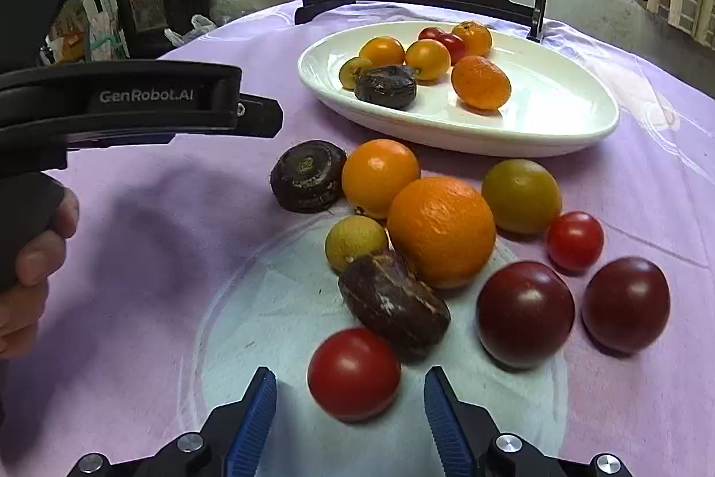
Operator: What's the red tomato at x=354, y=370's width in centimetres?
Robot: 2.9
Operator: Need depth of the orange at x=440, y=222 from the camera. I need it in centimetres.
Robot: 12.4
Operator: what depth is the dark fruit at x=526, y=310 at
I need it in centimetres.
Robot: 10.8
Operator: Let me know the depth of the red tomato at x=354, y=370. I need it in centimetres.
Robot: 10.5
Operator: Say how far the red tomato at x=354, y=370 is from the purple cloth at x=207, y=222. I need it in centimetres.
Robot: 12.7
